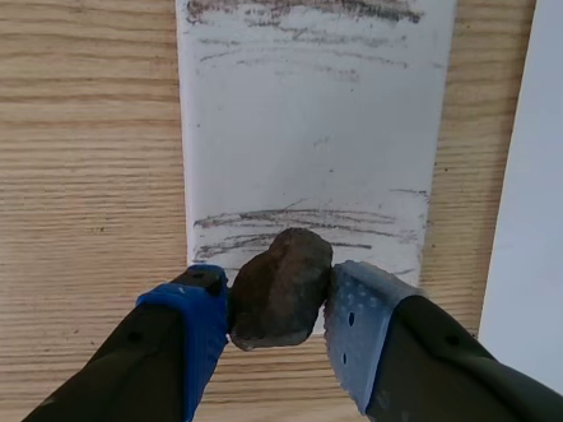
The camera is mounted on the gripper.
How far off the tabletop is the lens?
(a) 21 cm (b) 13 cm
b
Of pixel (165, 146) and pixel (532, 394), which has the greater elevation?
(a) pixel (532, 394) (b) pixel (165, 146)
a
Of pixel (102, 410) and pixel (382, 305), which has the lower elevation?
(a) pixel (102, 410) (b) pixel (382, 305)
b
